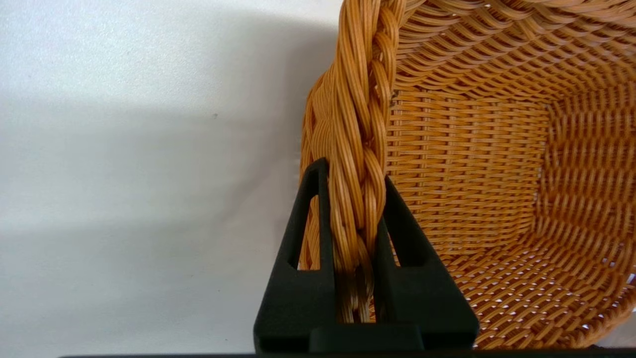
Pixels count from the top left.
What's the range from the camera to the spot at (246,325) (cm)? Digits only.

18.9

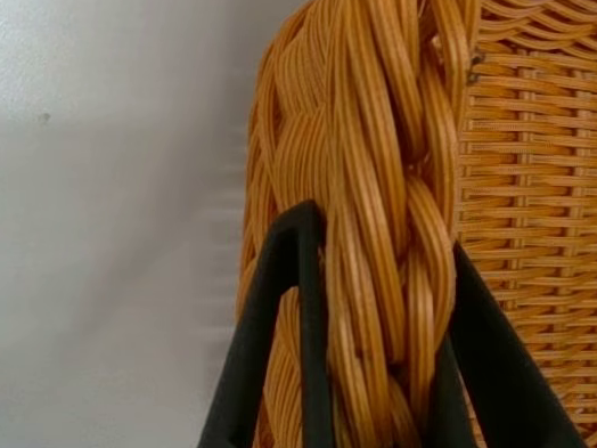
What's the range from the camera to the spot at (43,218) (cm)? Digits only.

17.1

